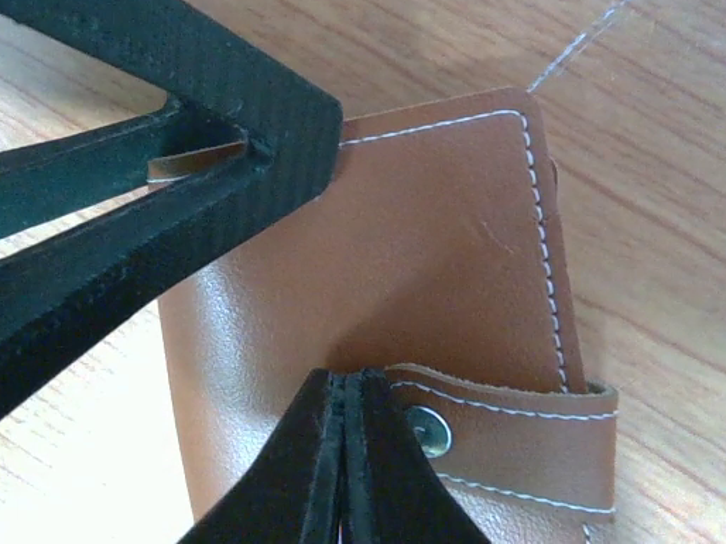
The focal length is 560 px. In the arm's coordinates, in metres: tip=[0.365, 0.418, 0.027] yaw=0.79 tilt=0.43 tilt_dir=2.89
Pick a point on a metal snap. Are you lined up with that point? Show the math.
Metal snap: at (430, 427)
Going straight down, the gripper lands at: (369, 355)
Offset right in the image ≈ 0.014 m
Offset up in the image ≈ -0.006 m
Image right, in the arm's axes = (cos(yaw), sin(yaw)) = (cos(0.79), sin(0.79)) = (0.704, 0.710)
Image up, in the arm's axes = (-sin(yaw), cos(yaw)) = (-0.710, 0.704)
Move = offset right * image right + offset up * image up = 0.014 * (0.704, 0.710) + (-0.006) * (-0.710, 0.704) = (0.014, 0.006) m
Target = tip + move = (0.365, 0.418) + (0.014, 0.006) = (0.379, 0.424) m
Length of the move = sqrt(0.014^2 + 0.006^2) = 0.015 m
Lined up (within 0.02 m)? 0.015 < 0.02, so yes
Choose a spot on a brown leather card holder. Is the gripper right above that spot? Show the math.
Brown leather card holder: at (423, 272)
Going straight down, the gripper lands at: (369, 355)
Offset right in the image ≈ 0.012 m
Offset up in the image ≈ 0.020 m
Image right, in the arm's axes = (cos(yaw), sin(yaw)) = (cos(0.79), sin(0.79)) = (0.704, 0.710)
Image up, in the arm's axes = (-sin(yaw), cos(yaw)) = (-0.710, 0.704)
Move = offset right * image right + offset up * image up = 0.012 * (0.704, 0.710) + 0.020 * (-0.710, 0.704) = (-0.006, 0.023) m
Target = tip + move = (0.365, 0.418) + (-0.006, 0.023) = (0.359, 0.441) m
Length of the move = sqrt((-0.006)^2 + 0.023^2) = 0.024 m
Lined up (within 0.02 m)? 0.024 >= 0.02, so no
